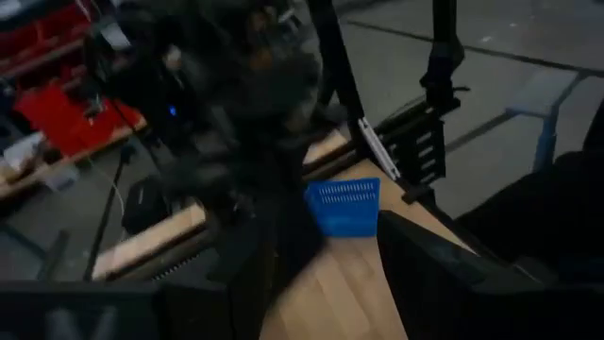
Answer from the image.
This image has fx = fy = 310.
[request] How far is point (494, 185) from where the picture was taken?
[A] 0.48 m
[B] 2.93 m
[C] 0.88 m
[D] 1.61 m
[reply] [D]
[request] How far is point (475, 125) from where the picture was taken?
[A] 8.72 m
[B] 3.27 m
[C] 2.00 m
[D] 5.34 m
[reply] [C]
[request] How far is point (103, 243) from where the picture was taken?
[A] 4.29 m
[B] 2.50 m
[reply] [B]
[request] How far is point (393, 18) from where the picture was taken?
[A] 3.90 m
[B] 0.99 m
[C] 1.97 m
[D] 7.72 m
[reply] [A]
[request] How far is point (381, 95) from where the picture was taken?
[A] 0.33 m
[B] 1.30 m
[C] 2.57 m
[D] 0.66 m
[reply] [C]
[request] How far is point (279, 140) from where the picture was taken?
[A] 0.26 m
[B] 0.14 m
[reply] [A]
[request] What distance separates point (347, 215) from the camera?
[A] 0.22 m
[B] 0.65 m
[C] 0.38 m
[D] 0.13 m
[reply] [B]
